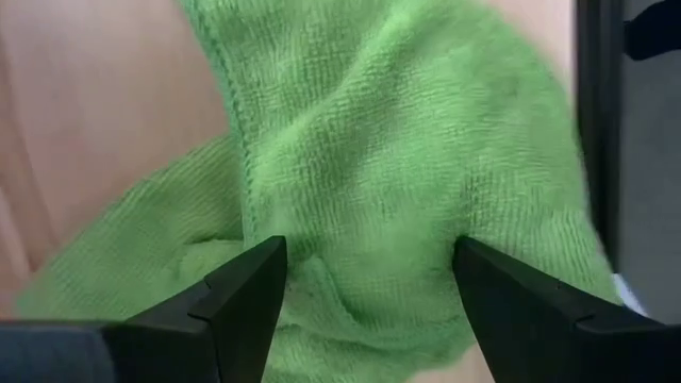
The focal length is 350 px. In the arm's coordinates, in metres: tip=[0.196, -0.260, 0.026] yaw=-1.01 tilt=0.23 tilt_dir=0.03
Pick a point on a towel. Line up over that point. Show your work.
Towel: at (371, 160)
Where the gripper would land: (370, 247)
Offset right in the image ≈ 0.001 m
Offset up in the image ≈ 0.029 m
Image right, in the arm's axes = (cos(yaw), sin(yaw)) = (cos(-1.01), sin(-1.01)) = (0.532, -0.847)
Image up, in the arm's axes = (-sin(yaw), cos(yaw)) = (0.847, 0.532)
Move = offset right × image right + offset up × image up = 0.001 × (0.532, -0.847) + 0.029 × (0.847, 0.532) = (0.025, 0.015) m
New position = tip + move = (0.196, -0.260) + (0.025, 0.015) = (0.221, -0.245) m
Length of the move = √(0.025² + 0.015²) = 0.029 m
Lined up before moving (within 0.02 m)? 0.029 ≥ 0.02, so no
